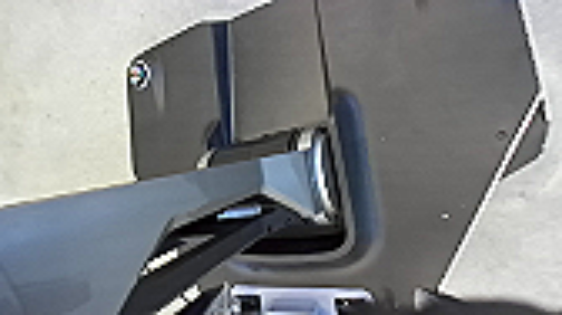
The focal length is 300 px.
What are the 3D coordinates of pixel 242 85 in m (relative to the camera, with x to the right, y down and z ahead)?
(-0.067, -0.128, 0.536)

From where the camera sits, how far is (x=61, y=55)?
43.25 inches

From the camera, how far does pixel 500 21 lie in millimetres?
339

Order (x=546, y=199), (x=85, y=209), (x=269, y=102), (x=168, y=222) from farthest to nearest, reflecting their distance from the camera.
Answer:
(x=546, y=199), (x=269, y=102), (x=168, y=222), (x=85, y=209)

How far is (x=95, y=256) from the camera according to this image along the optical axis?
0.134 metres

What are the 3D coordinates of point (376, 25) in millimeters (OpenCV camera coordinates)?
(126, -174, 396)

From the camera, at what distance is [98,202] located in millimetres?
140

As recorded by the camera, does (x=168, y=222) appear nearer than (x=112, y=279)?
No

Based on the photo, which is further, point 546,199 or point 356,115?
point 546,199

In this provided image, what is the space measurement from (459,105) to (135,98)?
1.835 feet

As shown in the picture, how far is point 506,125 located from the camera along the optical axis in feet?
1.083

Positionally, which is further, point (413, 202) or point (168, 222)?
point (413, 202)

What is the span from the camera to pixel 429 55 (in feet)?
1.210

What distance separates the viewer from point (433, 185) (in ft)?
1.166

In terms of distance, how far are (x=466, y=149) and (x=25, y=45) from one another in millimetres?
1537

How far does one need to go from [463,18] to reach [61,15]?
50.32 inches

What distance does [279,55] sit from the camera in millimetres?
508

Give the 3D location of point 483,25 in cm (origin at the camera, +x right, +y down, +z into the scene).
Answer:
(23.3, -15.2, 34.6)

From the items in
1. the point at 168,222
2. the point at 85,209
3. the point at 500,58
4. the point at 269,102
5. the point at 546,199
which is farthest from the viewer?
the point at 546,199

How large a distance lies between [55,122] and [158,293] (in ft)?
4.089

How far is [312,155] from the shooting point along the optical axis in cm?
34.0

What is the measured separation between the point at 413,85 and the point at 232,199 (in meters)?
0.275

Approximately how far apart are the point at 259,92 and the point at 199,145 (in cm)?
14.0
